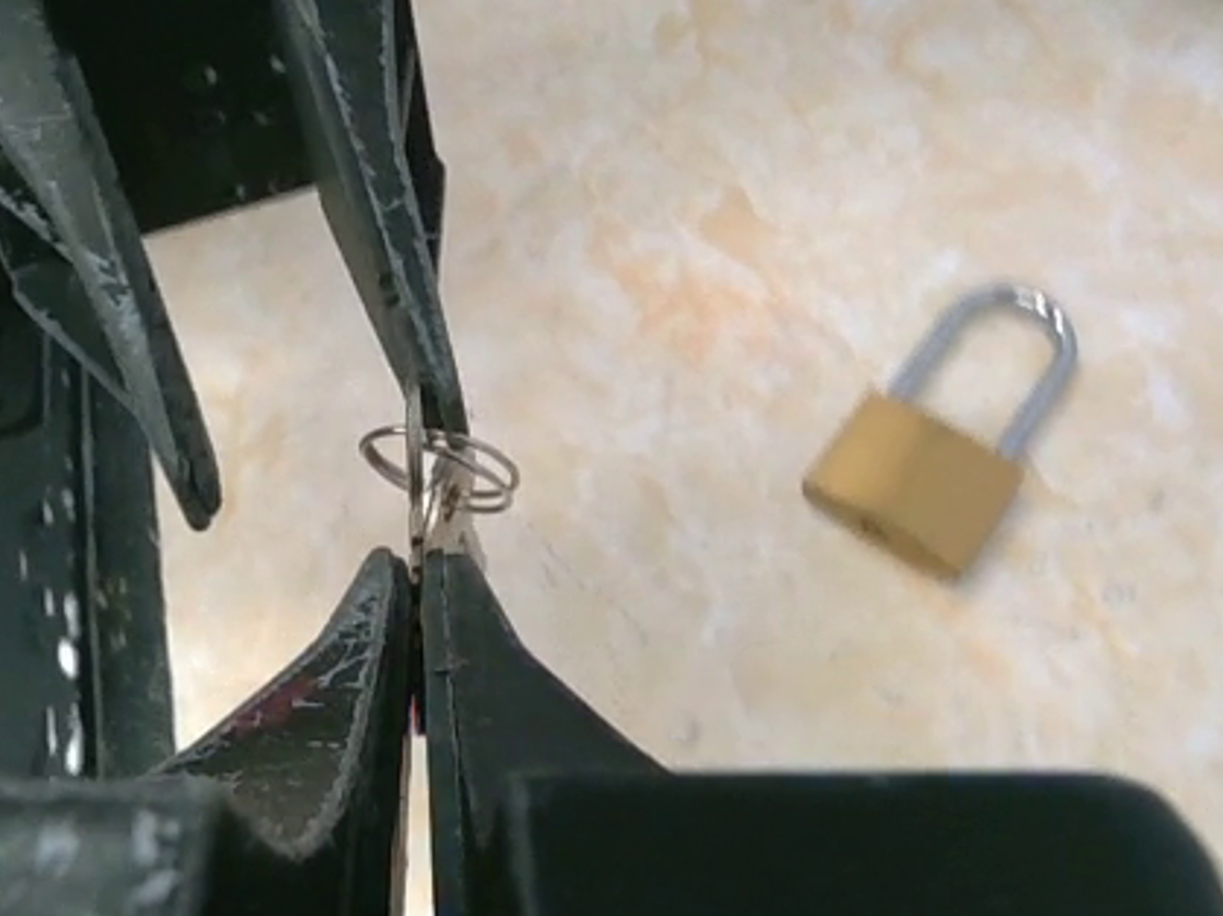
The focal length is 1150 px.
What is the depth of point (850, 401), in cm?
40.7
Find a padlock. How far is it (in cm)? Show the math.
Position in the image: (909, 479)
Opposite edges: (897, 377), (1020, 459)
Apparent size = sqrt((1020 - 897)^2 + (459 - 377)^2) = 148 px
True size ≈ 4.9 cm
Distance from the camera = focal length * true size / apparent size = 1150 * 4.9 / 148 = 38.1 cm
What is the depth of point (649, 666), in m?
0.371
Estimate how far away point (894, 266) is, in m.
0.432
